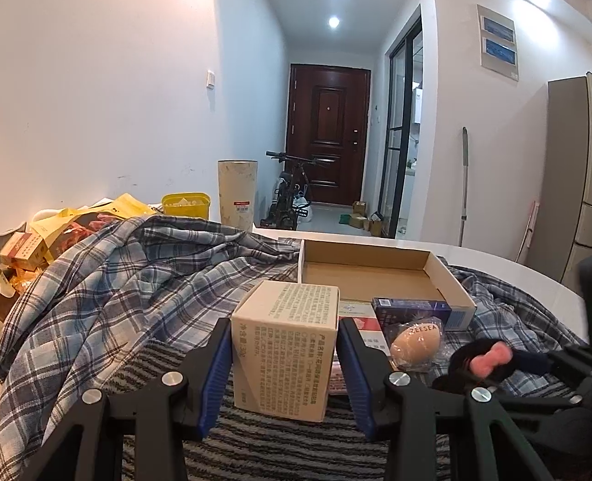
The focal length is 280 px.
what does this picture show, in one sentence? It shows a robot gripper around a beige box over a cloth-covered table in a white-walled room, with other boxes and packages nearby.
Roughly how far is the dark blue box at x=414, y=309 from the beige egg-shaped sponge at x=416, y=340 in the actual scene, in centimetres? 5.0 centimetres
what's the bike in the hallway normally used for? Riding to get around
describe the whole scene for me A gripper with black and blue fingers is at a table covered in plaid and striped cloth, with a beige printed box between its fingers. Behind that are an open cardboard box, some smaller packages and a tan egg-shaped item in clear plastic. In the background, a hallway with a bicycle leads to a dark brown door.
